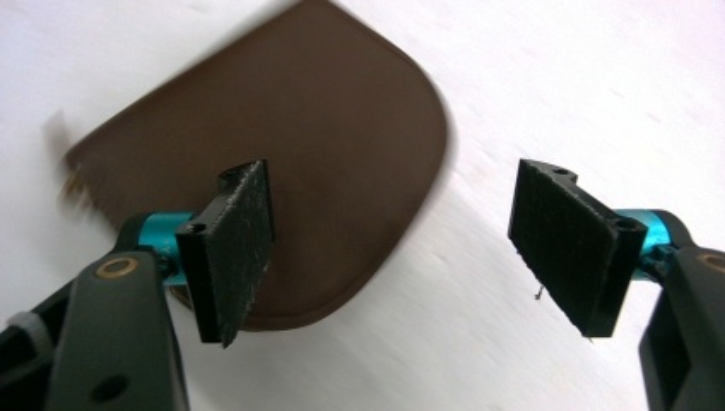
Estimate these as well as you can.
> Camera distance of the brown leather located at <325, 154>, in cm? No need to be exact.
14 cm.
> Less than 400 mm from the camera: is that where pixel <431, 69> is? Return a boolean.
true
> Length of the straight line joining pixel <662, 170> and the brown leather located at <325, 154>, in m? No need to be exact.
Around 0.18 m, point to point.
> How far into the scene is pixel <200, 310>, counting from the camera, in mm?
Depth: 72 mm.
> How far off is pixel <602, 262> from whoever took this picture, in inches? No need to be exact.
It's about 3 in away.
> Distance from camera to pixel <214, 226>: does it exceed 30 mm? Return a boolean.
true
